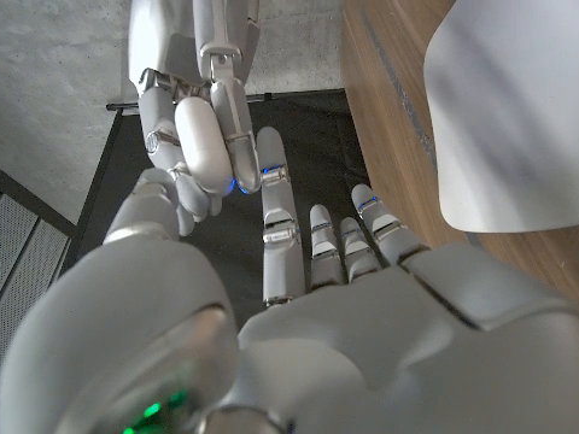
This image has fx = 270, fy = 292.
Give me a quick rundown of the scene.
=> A grey robotic hand fills the foreground, with its fingers reaching toward a second robotic hand at the upper left. There's a dark panel behind the fingers, a concrete-looking grey surface at the top left, and brown wood with a white panel on the right.
I want to know how far point (66, 236) is from the camera. In metres, please. Round it.
=> 1.43 metres
Which object, point (79, 244) or the point located at (199, 135), has more distance to the camera?
=> point (79, 244)
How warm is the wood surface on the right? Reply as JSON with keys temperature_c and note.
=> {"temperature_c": null, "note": "can't tell the temperature of the wood from a photo"}
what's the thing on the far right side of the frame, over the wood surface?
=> It's a smooth, plain white panel with rounded corners, possibly a chair seat or back.
